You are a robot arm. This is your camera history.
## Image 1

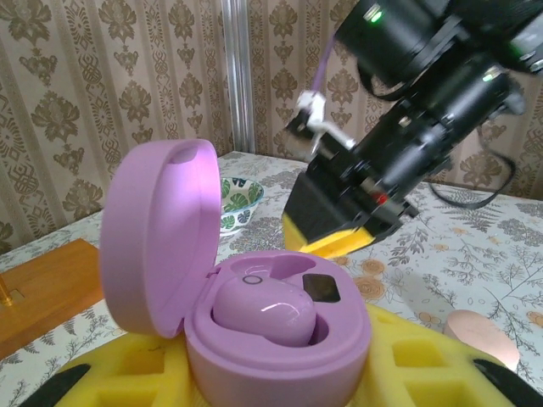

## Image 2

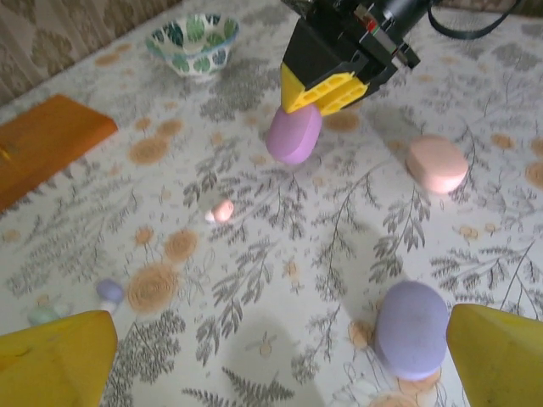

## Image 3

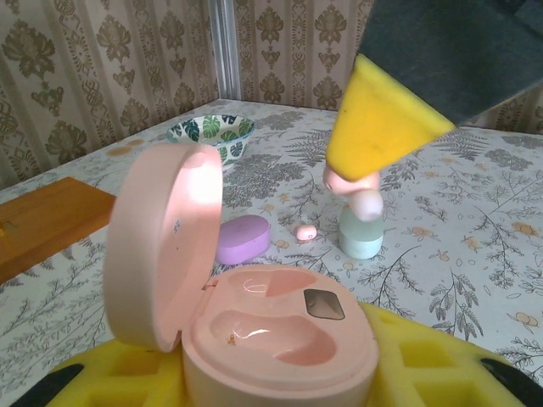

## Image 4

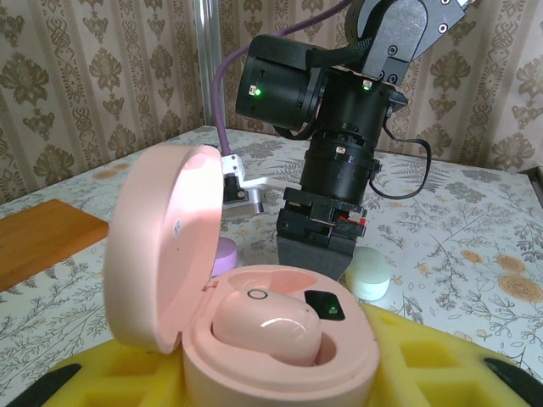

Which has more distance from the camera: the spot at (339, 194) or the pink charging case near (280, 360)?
The spot at (339, 194) is further away.
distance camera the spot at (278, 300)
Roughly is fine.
Its depth is about 71 mm.
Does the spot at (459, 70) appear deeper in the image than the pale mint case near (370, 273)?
Yes
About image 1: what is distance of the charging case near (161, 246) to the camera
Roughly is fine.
About 71 mm.
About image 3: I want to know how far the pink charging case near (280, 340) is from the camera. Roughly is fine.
67 mm from the camera.
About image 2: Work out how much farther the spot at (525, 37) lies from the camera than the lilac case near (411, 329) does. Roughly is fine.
259 mm more distance.
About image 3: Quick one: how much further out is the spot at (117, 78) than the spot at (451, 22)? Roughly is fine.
Close to 491 mm.
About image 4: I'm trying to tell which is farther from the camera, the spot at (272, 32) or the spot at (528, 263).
The spot at (272, 32) is the farther one.
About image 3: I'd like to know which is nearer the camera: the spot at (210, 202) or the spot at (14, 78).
Going with the spot at (210, 202).
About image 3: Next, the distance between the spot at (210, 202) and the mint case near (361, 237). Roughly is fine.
Straight line: 220 mm.
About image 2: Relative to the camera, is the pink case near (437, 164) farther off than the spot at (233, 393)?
Yes
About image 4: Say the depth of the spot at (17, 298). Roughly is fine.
I'd estimate 311 mm.
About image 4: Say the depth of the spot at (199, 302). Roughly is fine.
It's about 82 mm away.
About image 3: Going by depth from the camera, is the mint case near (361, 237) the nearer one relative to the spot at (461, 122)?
No
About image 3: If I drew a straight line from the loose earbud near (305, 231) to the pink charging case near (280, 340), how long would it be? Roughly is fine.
It's about 258 mm.
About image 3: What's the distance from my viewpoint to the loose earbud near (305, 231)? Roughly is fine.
Depth: 323 mm.
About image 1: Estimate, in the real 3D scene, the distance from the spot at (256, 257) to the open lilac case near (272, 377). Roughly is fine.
Close to 48 mm.
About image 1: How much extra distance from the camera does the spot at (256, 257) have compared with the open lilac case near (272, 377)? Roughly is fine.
46 mm.
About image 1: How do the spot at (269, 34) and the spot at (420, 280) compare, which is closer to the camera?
Pretty sure it's the spot at (420, 280).
